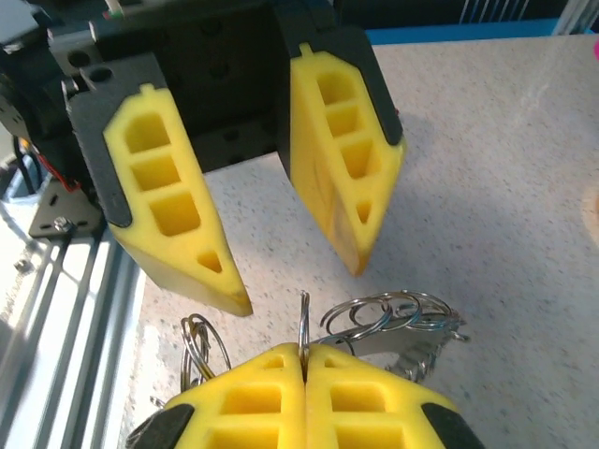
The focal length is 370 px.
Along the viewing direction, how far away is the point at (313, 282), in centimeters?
32.9 cm.

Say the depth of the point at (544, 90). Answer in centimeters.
51.1 cm.

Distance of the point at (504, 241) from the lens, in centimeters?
35.5 cm.

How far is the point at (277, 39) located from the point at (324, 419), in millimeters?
108 mm.

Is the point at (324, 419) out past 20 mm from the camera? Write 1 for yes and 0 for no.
1

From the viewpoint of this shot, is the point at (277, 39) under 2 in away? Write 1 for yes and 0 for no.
0

